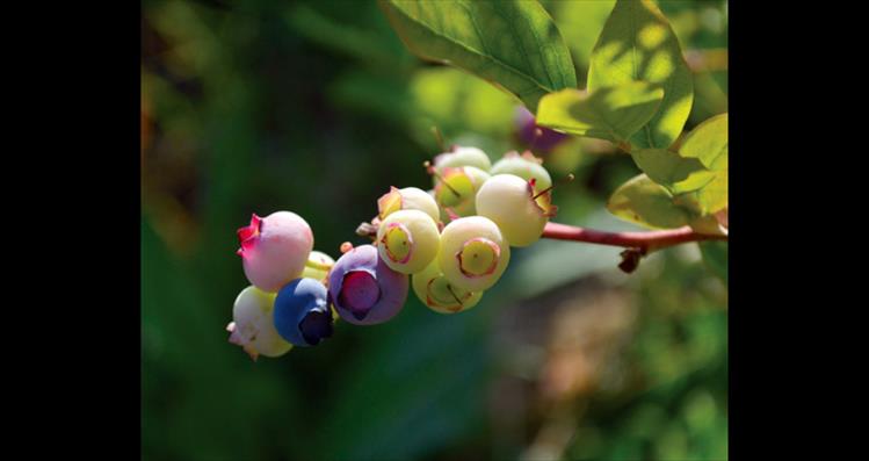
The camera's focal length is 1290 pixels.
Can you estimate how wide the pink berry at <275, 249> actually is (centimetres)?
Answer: 1.3 centimetres.
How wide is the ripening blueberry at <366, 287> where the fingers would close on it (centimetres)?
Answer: 1.3 centimetres.
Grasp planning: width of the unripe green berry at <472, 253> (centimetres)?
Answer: 1.2 centimetres.
